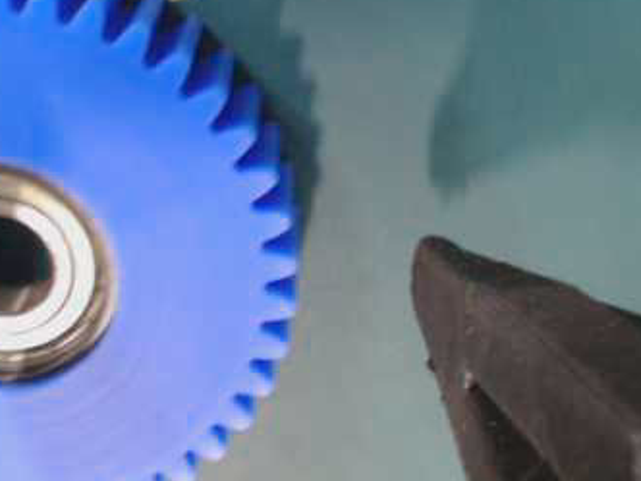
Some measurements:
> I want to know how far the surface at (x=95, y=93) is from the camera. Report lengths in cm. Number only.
15.8
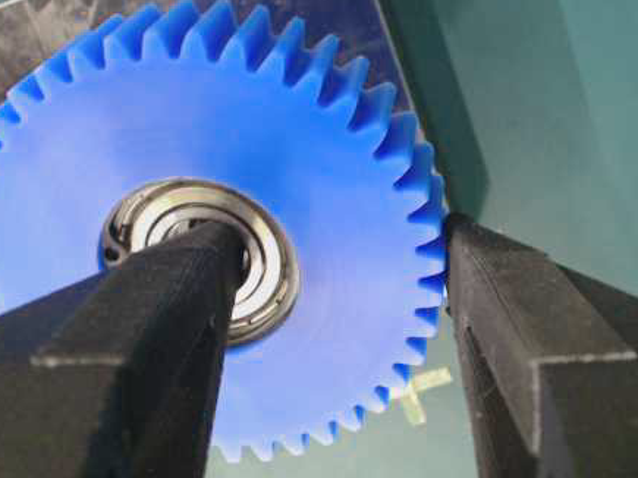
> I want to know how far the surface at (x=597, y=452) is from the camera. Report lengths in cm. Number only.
8.0
